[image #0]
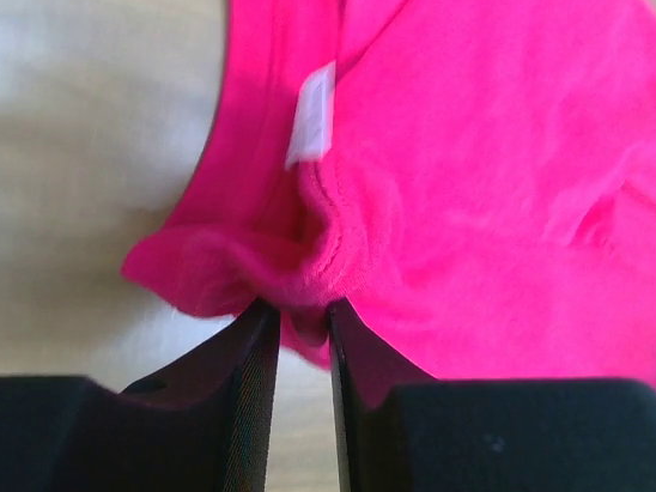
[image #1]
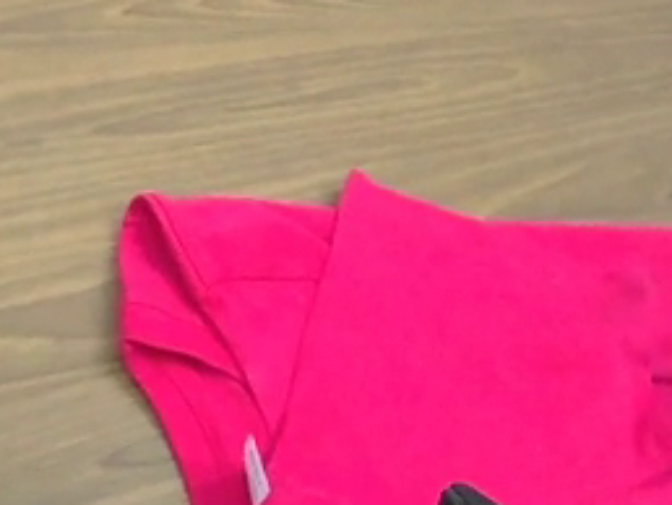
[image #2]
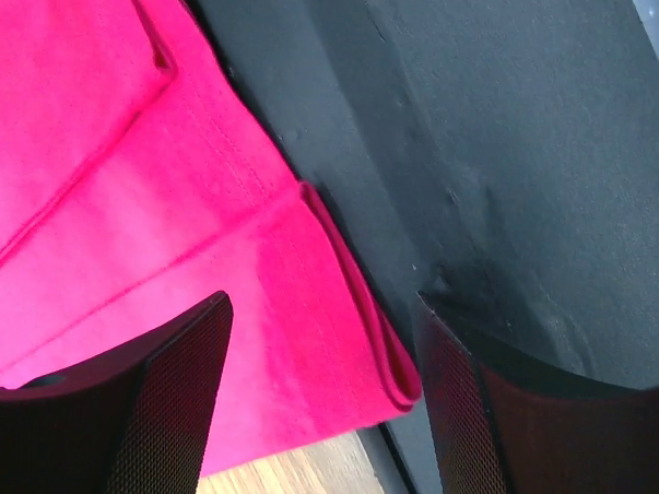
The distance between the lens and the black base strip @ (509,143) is 12.7 cm.
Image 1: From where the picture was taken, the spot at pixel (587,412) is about 50.0 cm away.
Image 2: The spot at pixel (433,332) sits 11.6 cm from the camera.
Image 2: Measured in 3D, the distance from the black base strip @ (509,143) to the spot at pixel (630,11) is 4.3 cm.
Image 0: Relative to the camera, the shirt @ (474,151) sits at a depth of 21.4 cm.
